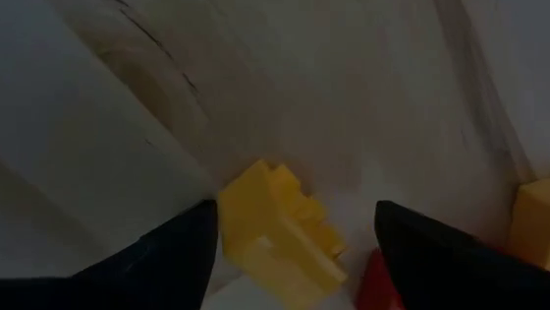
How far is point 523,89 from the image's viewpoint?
0.111 metres

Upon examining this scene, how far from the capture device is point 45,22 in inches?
2.90

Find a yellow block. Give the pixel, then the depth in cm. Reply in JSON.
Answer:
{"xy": [278, 237], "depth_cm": 8.5}

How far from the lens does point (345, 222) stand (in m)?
0.118

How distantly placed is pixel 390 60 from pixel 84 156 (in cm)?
9.3

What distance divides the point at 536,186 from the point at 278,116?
0.110 metres

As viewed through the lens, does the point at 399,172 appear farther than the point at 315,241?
Yes

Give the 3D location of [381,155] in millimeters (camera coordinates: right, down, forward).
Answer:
(36, 0, 109)

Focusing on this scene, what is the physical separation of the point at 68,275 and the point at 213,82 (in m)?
0.079

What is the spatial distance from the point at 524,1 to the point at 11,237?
171mm

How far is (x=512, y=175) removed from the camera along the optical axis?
4.98 inches

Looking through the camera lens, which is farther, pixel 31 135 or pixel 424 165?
pixel 424 165

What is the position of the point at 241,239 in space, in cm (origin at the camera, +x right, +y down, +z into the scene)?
(-0.9, 2.3, 8.7)

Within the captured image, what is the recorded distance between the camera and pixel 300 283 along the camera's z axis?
3.63 inches

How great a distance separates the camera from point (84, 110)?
83 mm

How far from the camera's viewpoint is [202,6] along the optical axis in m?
0.080

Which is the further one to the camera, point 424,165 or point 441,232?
point 424,165

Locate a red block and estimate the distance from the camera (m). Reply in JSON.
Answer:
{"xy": [382, 296], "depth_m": 0.118}

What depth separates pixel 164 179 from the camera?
0.096 m
